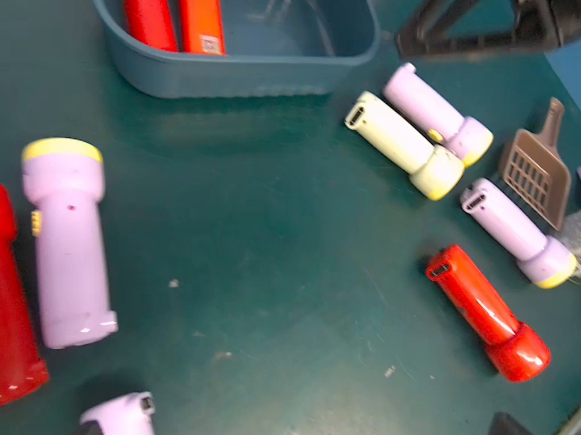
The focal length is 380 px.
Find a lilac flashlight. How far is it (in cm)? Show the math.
Location: (60, 164)
Opposite edges: (59, 138), (78, 345)
Span in pixels = sqrt((78 - 59)**2 + (345 - 138)**2) = 208 px
Physical span ~ 11.4 cm
Distance from the camera = focal length * physical span / span in pixels = 380 * 11.4 / 208 = 20.8 cm
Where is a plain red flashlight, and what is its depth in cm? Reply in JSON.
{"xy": [518, 353], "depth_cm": 31.8}
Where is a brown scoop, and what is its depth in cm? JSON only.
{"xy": [534, 169], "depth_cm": 45.6}
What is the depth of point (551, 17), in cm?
17.0
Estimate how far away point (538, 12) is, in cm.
17.1
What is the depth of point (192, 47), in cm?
31.0
